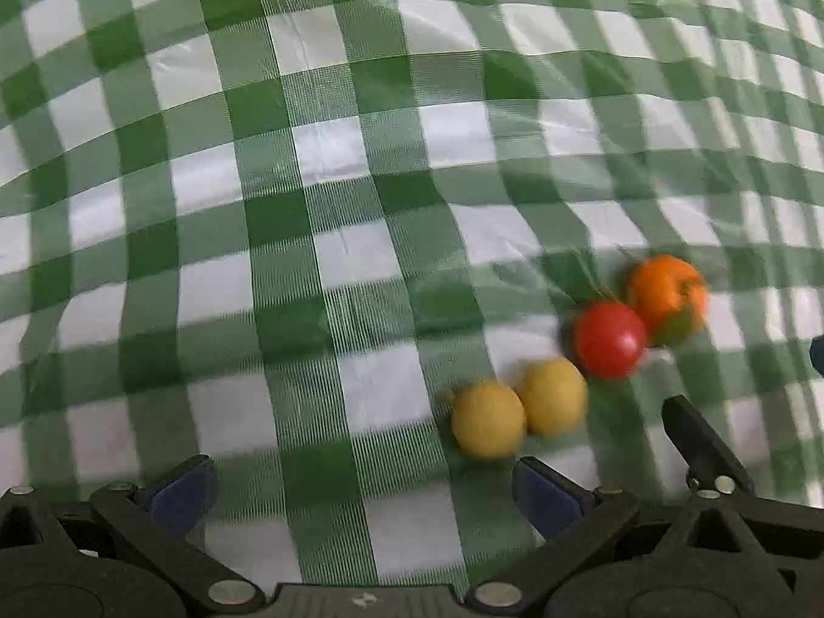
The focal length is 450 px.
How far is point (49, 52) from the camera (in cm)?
14.9
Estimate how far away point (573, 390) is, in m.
0.152
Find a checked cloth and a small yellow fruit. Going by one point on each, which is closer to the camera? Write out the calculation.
Checked cloth: pixel (235, 203), depth ≈ 19.5 cm
Small yellow fruit: pixel (489, 415), depth ≈ 15.4 cm
Compare the depths: 15.4 < 19.5
Closer to the camera: small yellow fruit
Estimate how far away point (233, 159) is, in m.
0.194
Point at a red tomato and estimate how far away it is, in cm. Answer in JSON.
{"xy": [611, 335], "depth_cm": 15.9}
